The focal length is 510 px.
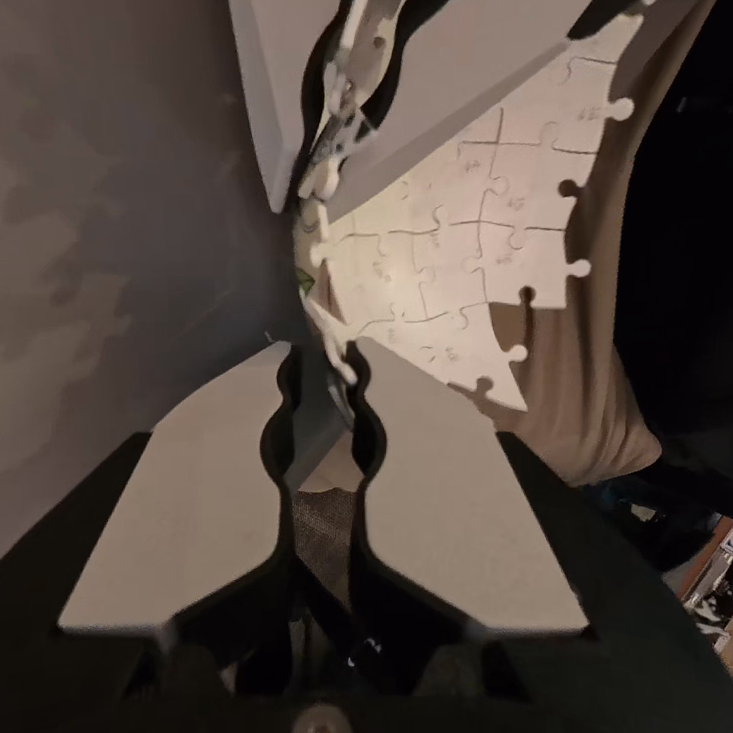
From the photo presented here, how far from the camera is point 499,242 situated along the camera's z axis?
0.181 meters

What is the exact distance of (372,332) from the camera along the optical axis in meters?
0.165

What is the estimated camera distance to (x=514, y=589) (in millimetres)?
68

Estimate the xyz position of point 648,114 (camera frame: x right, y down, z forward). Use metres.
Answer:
(0.145, -0.130, 0.284)

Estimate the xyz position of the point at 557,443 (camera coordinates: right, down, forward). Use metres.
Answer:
(0.123, 0.053, 0.344)

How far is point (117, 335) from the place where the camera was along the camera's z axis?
0.428 feet

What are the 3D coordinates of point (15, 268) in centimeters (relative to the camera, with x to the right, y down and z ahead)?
(-8.0, -2.2, 11.0)

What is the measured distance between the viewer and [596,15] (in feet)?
0.272

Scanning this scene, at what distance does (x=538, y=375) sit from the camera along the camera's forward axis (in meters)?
0.317

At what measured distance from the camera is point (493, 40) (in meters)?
0.086

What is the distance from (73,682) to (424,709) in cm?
3.9

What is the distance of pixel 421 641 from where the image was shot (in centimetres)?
6.7

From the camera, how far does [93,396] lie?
13.3 cm
